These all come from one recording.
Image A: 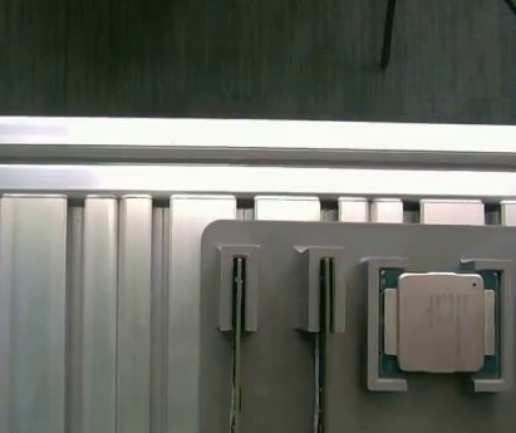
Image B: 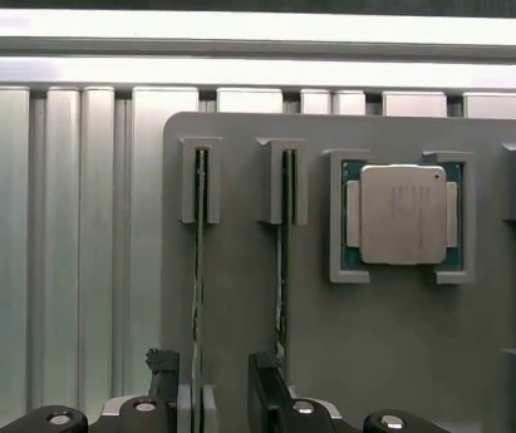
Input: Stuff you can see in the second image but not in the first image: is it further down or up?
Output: Down.
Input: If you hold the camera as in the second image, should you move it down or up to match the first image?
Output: Up.
